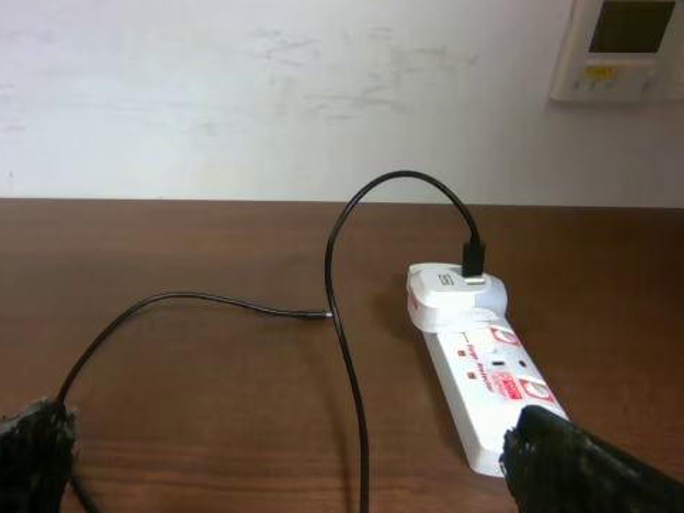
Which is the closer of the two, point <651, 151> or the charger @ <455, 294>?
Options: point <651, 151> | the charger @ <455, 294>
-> the charger @ <455, 294>
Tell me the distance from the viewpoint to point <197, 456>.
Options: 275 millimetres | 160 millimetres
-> 275 millimetres
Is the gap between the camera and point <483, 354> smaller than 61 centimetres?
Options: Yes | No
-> Yes
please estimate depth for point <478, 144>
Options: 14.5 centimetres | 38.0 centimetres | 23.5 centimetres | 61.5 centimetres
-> 61.5 centimetres
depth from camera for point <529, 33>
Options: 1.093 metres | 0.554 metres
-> 0.554 metres
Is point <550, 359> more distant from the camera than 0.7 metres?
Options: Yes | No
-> No
